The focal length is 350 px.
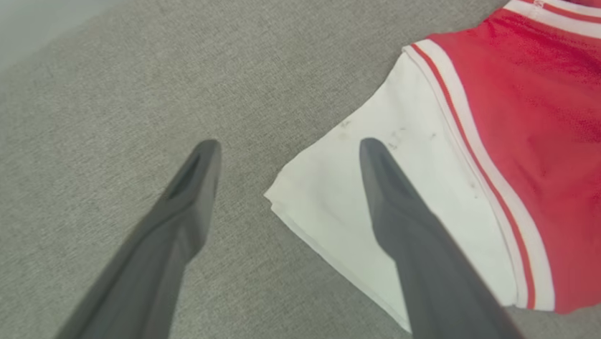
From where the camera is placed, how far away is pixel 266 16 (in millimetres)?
241

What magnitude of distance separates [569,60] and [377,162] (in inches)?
7.64

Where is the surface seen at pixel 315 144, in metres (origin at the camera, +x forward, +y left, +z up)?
(0.215, -0.009, 0.016)

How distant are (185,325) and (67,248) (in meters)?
0.087

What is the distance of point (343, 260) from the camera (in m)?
0.204

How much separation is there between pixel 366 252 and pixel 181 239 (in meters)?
0.144

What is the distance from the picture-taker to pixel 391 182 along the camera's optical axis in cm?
8.6

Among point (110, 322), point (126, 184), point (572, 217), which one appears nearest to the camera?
point (110, 322)

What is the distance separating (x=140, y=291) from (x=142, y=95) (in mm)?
200

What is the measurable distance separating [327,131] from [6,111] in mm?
232

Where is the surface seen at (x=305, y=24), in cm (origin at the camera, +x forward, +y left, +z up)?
(23.6, -0.3, 10.2)

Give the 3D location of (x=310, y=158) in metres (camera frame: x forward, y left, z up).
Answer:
(0.213, -0.005, 0.007)

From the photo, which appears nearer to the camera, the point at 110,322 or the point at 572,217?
the point at 110,322

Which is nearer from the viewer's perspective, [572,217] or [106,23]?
[572,217]

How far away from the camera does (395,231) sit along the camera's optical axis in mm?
80

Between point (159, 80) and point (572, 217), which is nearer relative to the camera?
point (572, 217)

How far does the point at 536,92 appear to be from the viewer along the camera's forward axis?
198 mm

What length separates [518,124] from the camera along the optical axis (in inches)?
7.56

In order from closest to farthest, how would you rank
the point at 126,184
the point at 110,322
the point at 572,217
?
the point at 110,322, the point at 572,217, the point at 126,184

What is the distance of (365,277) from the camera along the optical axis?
201mm

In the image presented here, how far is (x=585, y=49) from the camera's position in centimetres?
19.9

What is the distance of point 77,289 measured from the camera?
210 millimetres

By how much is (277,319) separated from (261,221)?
0.053m
